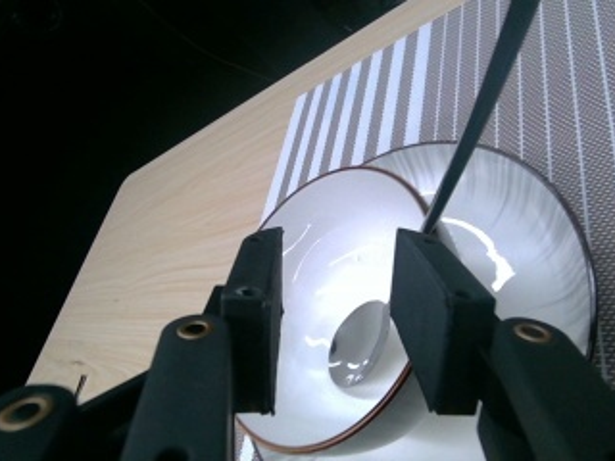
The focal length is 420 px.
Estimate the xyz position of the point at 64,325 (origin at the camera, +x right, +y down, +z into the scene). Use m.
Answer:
(-0.372, 0.145, 0.627)

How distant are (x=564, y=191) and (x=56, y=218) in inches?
52.54

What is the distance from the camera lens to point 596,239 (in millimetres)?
175

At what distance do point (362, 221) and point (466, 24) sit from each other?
0.648ft

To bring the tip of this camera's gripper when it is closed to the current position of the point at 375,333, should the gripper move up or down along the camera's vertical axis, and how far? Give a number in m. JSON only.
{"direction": "down", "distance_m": 0.039}

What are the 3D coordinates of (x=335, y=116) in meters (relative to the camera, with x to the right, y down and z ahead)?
(0.024, -0.099, 0.361)

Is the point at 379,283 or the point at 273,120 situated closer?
the point at 379,283

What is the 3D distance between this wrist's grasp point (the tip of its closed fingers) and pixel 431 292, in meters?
0.037

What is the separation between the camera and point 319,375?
0.199 m

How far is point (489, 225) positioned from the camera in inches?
7.81

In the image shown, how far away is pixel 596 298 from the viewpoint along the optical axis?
137 mm

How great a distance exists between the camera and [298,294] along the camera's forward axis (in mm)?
210

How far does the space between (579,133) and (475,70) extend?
9.1 centimetres

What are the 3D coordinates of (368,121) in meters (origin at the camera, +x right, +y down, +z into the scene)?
(0.047, -0.084, 0.324)

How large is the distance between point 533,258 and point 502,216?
0.025 meters

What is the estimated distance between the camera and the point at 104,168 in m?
1.346

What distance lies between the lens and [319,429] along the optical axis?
166 mm

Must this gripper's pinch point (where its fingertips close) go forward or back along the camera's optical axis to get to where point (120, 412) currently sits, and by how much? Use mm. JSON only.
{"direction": "back", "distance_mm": 49}

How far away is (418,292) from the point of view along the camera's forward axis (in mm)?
87

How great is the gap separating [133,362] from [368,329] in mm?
309

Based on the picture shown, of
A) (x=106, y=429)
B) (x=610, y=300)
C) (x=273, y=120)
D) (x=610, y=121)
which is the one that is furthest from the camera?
(x=273, y=120)

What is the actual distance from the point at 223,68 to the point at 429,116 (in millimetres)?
1498

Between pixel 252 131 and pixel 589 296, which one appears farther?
pixel 252 131

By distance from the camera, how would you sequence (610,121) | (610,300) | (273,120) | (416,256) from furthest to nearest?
1. (273,120)
2. (610,121)
3. (610,300)
4. (416,256)

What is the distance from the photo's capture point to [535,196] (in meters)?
0.174

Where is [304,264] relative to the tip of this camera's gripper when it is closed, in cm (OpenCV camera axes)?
(-0.8, 1.0, 9.8)

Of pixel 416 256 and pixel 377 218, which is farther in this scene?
pixel 377 218
